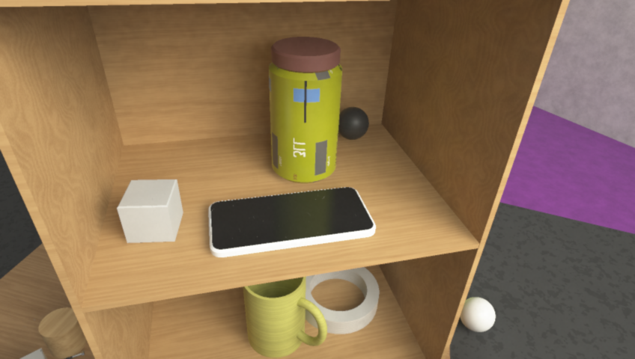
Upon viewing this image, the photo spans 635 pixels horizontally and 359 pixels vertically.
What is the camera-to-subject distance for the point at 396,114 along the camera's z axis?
1.654 feet

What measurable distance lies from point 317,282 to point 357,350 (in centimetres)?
11.3

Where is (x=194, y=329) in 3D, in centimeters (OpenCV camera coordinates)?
(-15.4, 18.7, 52.3)

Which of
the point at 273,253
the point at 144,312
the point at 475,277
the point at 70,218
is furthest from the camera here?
the point at 475,277

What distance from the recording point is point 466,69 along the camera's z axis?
357 millimetres

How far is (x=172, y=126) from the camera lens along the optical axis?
48.6 cm

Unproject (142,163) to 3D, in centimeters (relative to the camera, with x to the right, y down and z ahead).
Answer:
(-19.0, -1.7, 45.5)

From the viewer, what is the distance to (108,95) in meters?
0.439

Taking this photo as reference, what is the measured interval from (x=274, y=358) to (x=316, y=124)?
0.939 ft

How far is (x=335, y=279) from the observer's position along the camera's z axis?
59.8 centimetres

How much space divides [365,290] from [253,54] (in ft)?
1.104

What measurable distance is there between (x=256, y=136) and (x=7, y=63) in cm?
30.0

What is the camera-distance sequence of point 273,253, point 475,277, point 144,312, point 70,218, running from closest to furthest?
point 70,218, point 273,253, point 144,312, point 475,277

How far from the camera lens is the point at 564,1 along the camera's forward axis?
0.833 feet

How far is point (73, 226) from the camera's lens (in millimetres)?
299

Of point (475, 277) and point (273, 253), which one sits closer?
point (273, 253)

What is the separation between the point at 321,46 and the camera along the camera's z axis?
0.381 metres

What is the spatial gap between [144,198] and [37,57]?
12.4cm

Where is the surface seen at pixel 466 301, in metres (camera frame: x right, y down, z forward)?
(0.192, 0.157, 0.538)

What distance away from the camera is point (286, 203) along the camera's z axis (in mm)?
391

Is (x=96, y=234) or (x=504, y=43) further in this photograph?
(x=96, y=234)

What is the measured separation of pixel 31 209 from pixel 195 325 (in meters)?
0.328

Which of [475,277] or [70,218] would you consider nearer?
[70,218]
